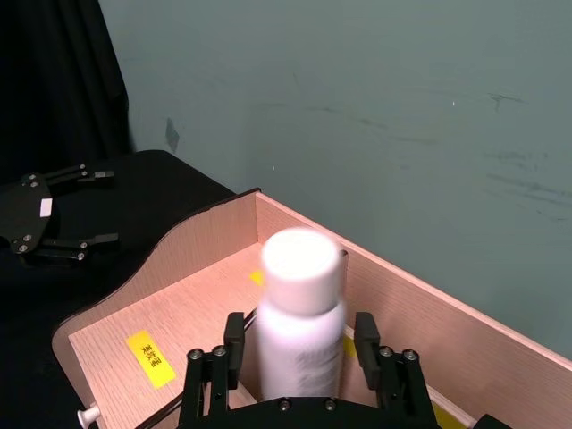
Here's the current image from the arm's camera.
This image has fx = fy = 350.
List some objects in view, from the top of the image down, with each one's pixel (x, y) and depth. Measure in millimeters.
- black curtain: [63, 103]; 819 mm
- wooden storage box: [474, 365]; 199 mm

